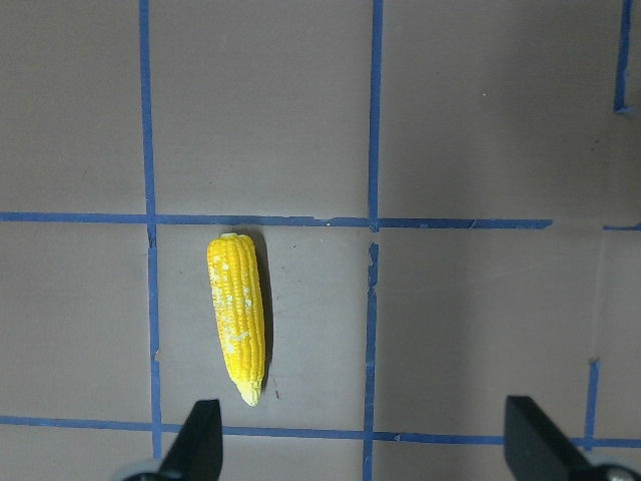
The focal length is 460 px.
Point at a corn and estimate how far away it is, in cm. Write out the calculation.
Pixel: (236, 298)
Endpoints: (228, 233), (251, 405)
Span in pixels = sqrt((251 - 228)**2 + (405 - 233)**2) = 174 px
True span ~ 18.4 cm
Distance = focal length * true span / span in pixels = 460 * 18.4 / 174 = 48.6 cm
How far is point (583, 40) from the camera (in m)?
0.46
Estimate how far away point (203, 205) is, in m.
0.49
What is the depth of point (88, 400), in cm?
52.7
